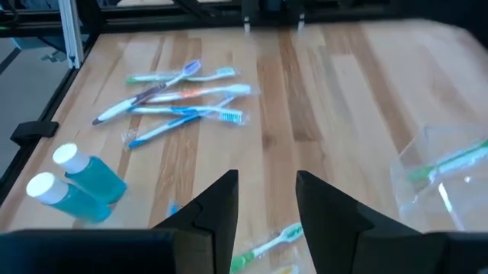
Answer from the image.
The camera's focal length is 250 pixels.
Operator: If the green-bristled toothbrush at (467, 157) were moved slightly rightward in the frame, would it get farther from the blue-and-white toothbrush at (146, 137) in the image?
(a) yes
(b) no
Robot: (a) yes
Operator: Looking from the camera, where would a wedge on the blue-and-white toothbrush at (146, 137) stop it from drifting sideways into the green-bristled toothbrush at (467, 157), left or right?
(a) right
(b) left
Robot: (a) right
